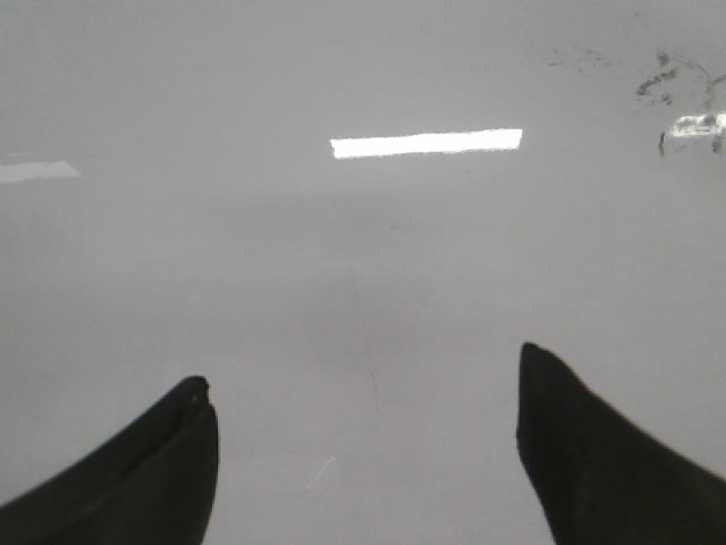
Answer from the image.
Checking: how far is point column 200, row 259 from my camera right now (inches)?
13.5 inches
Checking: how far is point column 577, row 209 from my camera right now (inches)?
13.0 inches
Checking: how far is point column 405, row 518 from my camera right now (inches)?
14.0 inches
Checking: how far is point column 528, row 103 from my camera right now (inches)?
12.7 inches
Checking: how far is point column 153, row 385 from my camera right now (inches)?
14.0 inches
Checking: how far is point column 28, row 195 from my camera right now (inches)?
13.6 inches
